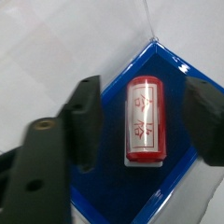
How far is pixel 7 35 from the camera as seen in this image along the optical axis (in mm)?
201

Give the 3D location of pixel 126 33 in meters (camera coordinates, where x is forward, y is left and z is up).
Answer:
(0.187, -0.014, 0.073)

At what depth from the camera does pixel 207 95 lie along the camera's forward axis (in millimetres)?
87

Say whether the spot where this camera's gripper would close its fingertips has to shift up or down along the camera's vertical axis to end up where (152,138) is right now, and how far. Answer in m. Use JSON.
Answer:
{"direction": "down", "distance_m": 0.018}

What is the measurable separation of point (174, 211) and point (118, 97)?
3.58 inches

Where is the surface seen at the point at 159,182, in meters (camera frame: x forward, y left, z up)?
(0.132, -0.031, -0.047)

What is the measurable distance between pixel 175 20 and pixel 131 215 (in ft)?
0.56

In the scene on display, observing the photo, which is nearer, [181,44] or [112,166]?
[112,166]

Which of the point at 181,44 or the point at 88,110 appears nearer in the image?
the point at 88,110

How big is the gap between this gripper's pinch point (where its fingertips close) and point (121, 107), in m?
0.04

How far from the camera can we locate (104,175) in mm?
138

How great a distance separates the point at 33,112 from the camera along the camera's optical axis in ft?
0.57

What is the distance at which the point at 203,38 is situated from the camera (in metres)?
0.18

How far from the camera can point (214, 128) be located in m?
0.08

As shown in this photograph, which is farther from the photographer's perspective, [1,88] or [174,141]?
[1,88]

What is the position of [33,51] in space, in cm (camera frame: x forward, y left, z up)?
(19.1, 7.1, 5.6)

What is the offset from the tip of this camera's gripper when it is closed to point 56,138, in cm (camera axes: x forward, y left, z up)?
(-3.4, 3.3, -1.4)

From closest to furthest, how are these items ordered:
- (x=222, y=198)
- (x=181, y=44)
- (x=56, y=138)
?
(x=56, y=138) < (x=222, y=198) < (x=181, y=44)

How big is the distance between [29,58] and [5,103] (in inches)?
1.77

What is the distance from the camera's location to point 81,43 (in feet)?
0.62

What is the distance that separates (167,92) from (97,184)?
0.08m

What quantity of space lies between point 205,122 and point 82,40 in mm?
144

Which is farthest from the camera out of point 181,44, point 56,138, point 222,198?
point 181,44

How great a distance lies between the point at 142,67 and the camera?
159 mm

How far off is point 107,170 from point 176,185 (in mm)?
52

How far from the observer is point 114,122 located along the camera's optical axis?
0.15 metres

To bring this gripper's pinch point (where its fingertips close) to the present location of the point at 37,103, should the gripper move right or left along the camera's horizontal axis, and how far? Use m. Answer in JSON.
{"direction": "left", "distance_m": 0.075}
